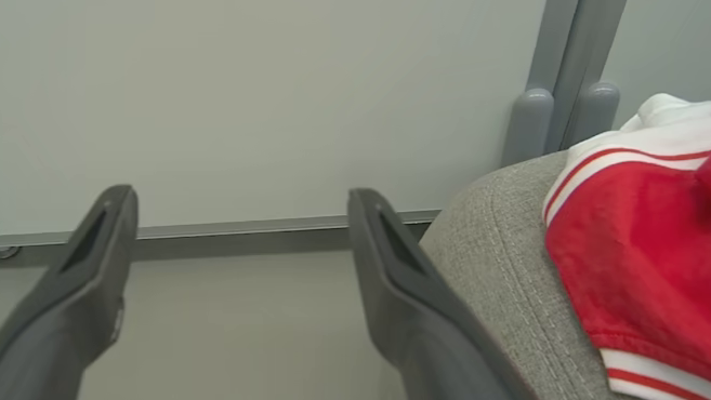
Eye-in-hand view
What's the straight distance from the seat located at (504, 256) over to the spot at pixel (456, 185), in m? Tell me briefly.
Roughly 0.383 meters.
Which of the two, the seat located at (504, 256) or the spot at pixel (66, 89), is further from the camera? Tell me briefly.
I think the spot at pixel (66, 89).
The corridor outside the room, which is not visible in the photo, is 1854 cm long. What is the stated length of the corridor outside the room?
The stated length of the corridor is 1854 cm.
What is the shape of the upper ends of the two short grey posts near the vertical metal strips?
Rounded, like domes
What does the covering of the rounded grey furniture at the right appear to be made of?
It appears to be made of woven fabric.
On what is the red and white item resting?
On a grey upholstered surface
